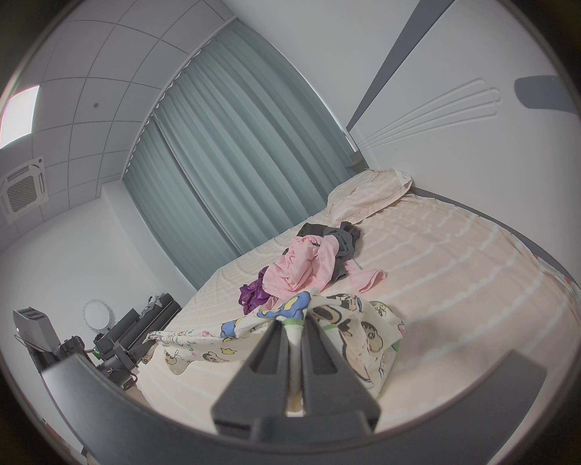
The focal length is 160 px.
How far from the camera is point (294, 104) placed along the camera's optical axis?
126.5cm

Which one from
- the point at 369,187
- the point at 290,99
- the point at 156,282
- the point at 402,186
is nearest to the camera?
the point at 402,186

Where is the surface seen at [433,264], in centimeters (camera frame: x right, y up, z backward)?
(32.5, -7.1, -27.4)

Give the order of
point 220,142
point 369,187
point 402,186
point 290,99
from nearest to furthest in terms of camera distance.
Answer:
1. point 402,186
2. point 369,187
3. point 290,99
4. point 220,142

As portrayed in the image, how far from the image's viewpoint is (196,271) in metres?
2.406

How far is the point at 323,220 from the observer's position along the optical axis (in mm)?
1007

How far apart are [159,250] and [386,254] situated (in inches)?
131.31

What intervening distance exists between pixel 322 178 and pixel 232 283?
1.265 meters

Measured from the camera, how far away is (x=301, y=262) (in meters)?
0.485

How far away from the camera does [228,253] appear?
2.061m

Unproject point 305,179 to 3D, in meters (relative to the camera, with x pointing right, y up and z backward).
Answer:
(0.152, 0.527, -1.509)

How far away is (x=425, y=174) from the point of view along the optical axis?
411 millimetres

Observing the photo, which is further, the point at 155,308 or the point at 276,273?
the point at 155,308

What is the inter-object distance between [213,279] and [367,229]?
1507 mm

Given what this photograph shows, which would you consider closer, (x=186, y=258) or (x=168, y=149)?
(x=168, y=149)

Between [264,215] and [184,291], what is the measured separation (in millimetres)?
2222

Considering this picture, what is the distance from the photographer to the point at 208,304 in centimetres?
92.8

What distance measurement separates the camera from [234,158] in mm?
1556

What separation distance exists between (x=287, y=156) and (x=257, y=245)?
1.084 metres

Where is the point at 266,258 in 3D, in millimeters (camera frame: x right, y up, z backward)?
(-166, -178, -1078)

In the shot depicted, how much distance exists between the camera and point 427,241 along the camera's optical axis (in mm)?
331

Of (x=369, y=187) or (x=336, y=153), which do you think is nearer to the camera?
(x=369, y=187)

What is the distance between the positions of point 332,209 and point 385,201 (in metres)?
0.260
